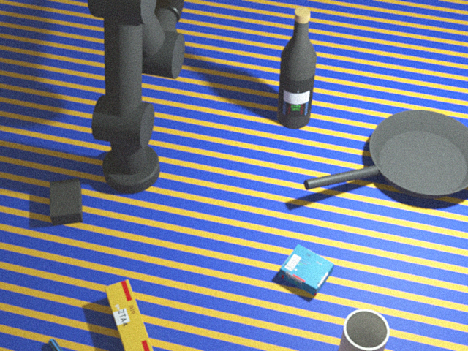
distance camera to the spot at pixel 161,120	1.7m
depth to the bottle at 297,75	1.6m
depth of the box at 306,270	1.4m
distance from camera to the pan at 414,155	1.6m
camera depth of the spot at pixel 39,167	1.6m
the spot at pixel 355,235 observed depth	1.5m
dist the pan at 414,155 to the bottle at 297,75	0.3m
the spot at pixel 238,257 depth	1.5m
